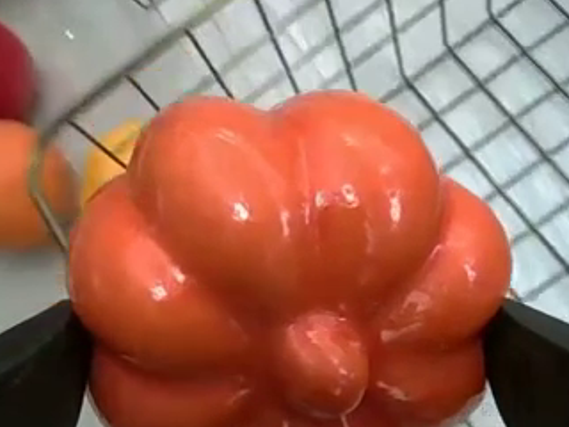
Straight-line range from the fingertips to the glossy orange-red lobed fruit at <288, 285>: 1.0 inches.
